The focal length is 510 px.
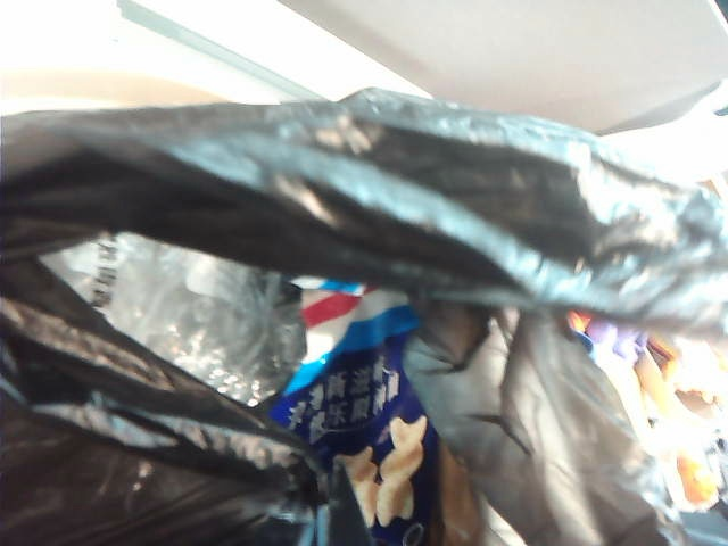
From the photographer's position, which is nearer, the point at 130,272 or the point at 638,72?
the point at 130,272

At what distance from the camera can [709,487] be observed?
92.0cm

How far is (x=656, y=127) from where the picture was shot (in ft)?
2.584

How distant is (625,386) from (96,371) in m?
0.939

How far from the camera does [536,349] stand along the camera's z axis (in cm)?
15.6

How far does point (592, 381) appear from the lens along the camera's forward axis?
150 millimetres

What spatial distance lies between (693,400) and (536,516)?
2.981ft

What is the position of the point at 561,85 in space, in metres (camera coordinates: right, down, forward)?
(0.262, -0.263, 0.725)

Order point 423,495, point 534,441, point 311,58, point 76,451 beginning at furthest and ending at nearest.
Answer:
point 311,58
point 423,495
point 534,441
point 76,451

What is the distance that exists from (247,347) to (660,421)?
958 mm

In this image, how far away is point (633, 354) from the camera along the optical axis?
91.2 cm

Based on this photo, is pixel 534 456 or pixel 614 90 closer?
pixel 534 456

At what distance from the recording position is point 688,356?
2.882 ft

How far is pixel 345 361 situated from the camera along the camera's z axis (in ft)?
0.593

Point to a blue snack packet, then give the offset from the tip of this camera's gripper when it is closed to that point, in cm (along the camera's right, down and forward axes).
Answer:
(364, 432), offset (0.6, 2.0, 9.5)

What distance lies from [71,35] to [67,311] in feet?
1.301

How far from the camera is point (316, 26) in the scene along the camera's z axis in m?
0.581

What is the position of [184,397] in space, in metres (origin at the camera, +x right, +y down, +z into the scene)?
(-0.051, 0.033, 0.140)
